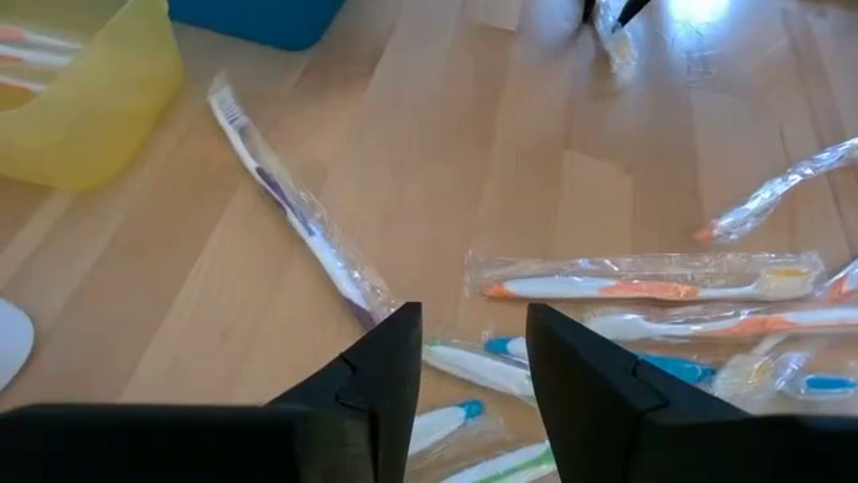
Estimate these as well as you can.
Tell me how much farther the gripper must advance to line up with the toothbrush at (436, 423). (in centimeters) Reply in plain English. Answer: Along the tool axis, the toothbrush at (436, 423) sits beyond the tool tip by 5.9 cm.
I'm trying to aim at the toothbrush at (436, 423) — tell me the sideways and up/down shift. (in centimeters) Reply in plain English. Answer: The end effector points straight at the toothbrush at (436, 423) after shifting 0.9 cm left and 8.6 cm down.
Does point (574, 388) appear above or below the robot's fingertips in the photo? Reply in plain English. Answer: Point (574, 388) appears below the robot's fingertips in the photo.
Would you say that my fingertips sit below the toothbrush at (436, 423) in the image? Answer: No.
